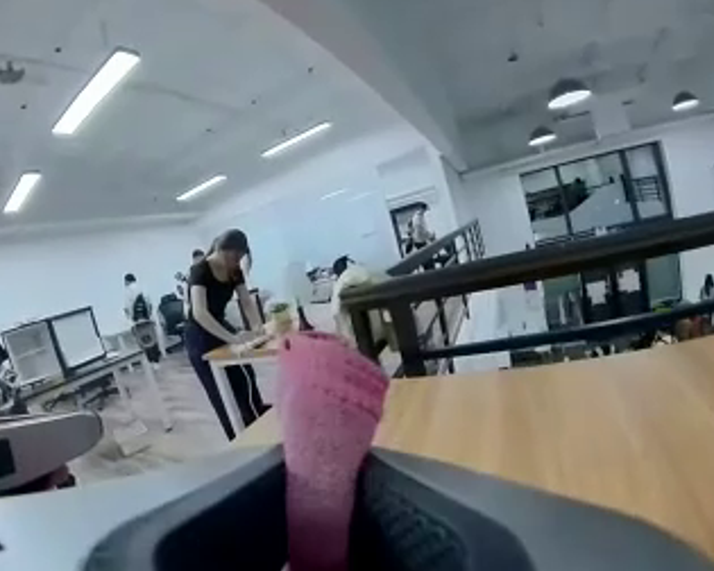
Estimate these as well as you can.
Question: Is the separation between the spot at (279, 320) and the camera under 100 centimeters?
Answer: No

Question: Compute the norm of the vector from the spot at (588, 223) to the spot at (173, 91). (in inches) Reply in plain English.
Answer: The Euclidean distance from the spot at (588, 223) to the spot at (173, 91) measures 271.7 inches.

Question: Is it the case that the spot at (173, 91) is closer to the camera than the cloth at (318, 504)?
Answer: No

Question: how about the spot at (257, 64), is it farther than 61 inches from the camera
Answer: Yes

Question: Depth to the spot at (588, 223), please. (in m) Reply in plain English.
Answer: The spot at (588, 223) has a depth from the camera of 5.646 meters.

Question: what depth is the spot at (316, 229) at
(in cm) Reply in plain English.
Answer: The spot at (316, 229) has a depth from the camera of 553.2 centimeters.

